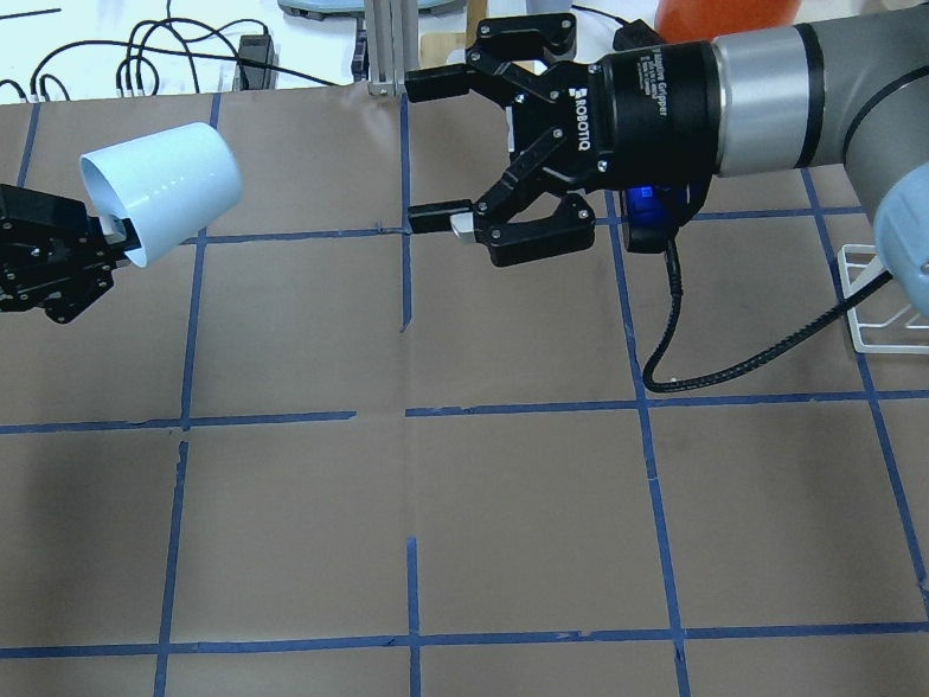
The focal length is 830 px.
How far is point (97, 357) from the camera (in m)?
0.94
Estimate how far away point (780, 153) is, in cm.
44.2
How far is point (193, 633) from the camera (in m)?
0.80
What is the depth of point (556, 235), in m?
0.46
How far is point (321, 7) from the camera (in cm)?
122.2
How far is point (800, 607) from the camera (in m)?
0.78
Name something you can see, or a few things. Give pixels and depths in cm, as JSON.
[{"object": "white wire cup rack", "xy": [881, 324], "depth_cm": 89.2}, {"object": "aluminium frame post", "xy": [392, 26], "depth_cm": 97.3}, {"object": "orange bucket with lid", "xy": [676, 21], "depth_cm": 112.0}, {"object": "wooden mug tree stand", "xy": [437, 46], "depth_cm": 119.7}]
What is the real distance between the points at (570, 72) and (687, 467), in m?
0.48
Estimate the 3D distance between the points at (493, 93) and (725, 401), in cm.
49.7
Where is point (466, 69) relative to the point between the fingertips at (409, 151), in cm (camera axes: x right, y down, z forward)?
3.4, -4.9, -0.1
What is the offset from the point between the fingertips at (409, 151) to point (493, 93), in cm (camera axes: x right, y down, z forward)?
5.1, -3.8, 0.7
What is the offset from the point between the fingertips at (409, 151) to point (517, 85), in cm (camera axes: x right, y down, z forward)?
6.2, -3.0, -2.1
